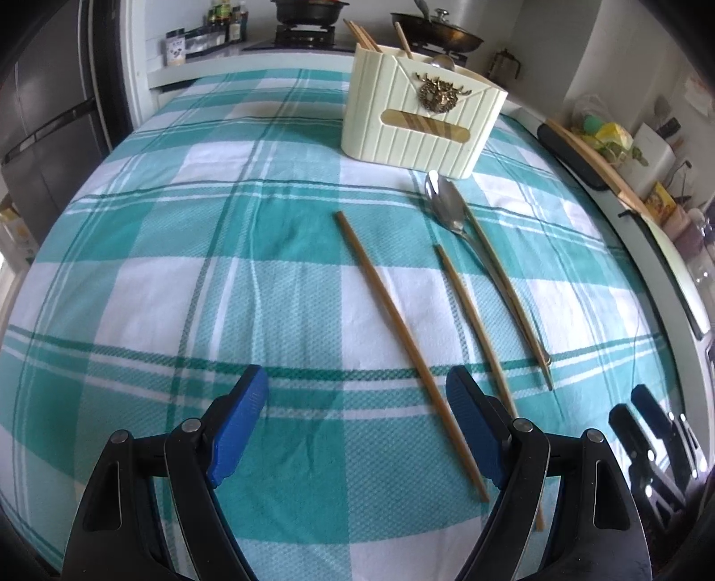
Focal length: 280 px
Seen from the camera, of the surface at (x=523, y=268) and the surface at (x=330, y=99) the further one is the surface at (x=330, y=99).
The camera sees the surface at (x=385, y=96) at a depth of 8.4 inches.
The 3D distance between the surface at (x=523, y=268) and the surface at (x=330, y=99) comes to 16.0 inches.
The z-distance from the camera to the surface at (x=405, y=304) is 7.3 inches.
Depth-wise, of the surface at (x=387, y=251) and the surface at (x=381, y=455), the nearer is the surface at (x=381, y=455).
The estimated distance from the surface at (x=385, y=96) to the surface at (x=381, y=455) is 11.3 inches.
